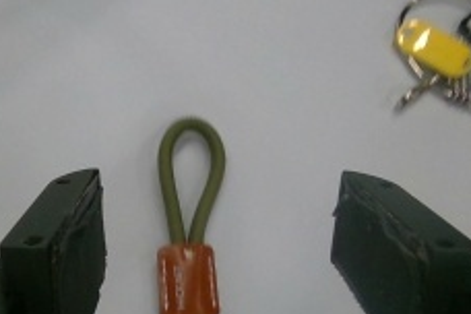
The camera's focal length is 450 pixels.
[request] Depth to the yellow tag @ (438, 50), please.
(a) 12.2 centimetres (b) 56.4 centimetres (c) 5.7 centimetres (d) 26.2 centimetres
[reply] d
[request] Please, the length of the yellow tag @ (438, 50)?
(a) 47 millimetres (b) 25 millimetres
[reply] a
